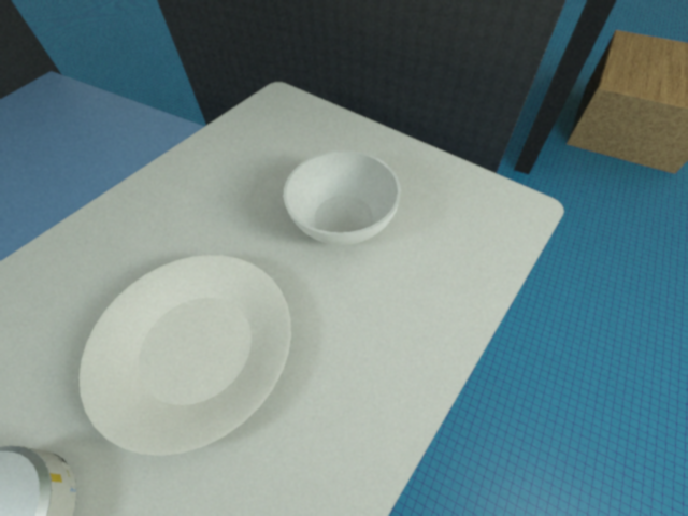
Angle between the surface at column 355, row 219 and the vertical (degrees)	90°
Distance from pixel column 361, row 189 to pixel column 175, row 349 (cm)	24.4 cm
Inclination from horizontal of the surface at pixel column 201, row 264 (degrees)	26°
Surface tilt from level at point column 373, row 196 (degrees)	45°
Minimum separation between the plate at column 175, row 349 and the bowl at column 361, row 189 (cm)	5.3 cm
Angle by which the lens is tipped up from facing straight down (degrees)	35°
